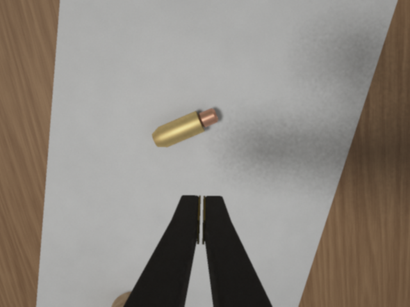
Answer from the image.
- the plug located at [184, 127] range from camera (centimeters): 24.8
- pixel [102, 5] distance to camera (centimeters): 24.2
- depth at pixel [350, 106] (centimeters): 26.2
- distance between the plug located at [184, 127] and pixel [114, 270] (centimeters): 15.7
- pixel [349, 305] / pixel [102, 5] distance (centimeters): 35.1
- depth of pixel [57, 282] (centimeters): 30.5
